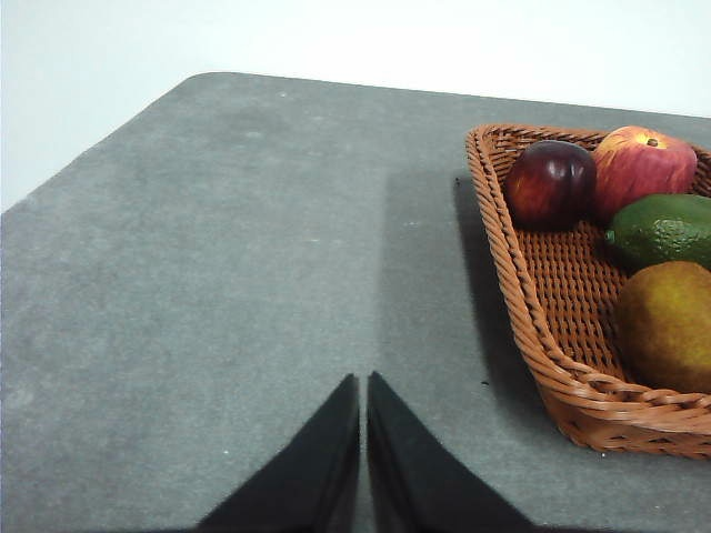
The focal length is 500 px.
The vector from the surface at column 484, row 380 to the surface at column 250, row 331 has a length of 13.3 cm.
The surface at column 250, row 331 is at a depth of 28.7 cm.
Along the camera's viewing axis, the surface at column 439, row 383 is 26.5 cm out.
From where the picture was taken, the surface at column 347, row 245 is about 36.6 cm away.
The surface at column 104, row 303 is at a depth of 29.7 cm.
Relative to the camera, the surface at column 91, row 209 sits at a depth of 38.2 cm.
